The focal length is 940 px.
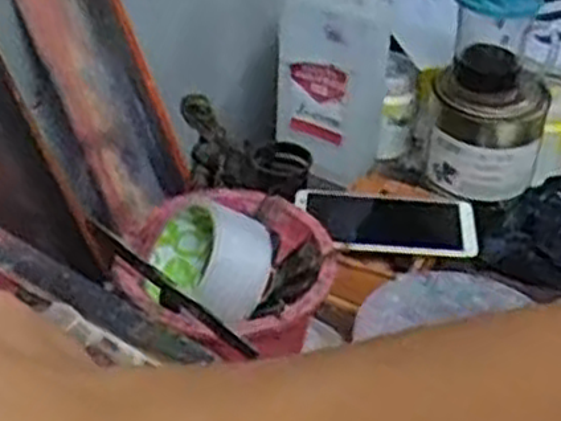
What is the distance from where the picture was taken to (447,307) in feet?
2.516

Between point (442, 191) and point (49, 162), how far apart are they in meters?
0.358

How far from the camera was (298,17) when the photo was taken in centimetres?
88.4

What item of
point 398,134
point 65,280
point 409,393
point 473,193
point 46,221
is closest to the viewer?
point 409,393

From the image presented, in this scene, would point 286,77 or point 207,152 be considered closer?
point 207,152

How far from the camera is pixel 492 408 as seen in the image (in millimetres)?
297

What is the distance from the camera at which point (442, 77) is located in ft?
2.759

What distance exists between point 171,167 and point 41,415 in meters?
0.483

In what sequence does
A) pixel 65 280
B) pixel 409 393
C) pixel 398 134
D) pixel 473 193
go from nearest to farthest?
pixel 409 393 → pixel 65 280 → pixel 473 193 → pixel 398 134

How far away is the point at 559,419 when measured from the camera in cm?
28.9

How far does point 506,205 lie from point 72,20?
414 millimetres

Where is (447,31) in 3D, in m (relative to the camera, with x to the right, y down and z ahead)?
(0.170, -0.183, 0.946)

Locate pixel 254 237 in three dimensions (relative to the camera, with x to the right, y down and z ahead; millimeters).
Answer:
(-18, 19, 652)

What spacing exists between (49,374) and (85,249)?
0.386 meters

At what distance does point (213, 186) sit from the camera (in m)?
0.752

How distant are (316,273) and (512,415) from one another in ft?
1.206

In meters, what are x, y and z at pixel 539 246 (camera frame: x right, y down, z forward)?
(0.236, 0.033, 0.845)

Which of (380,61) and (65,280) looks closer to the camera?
(65,280)

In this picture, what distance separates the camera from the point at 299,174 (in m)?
0.879

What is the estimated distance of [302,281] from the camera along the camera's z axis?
666 mm

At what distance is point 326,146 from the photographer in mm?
958

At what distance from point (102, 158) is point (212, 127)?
93 millimetres
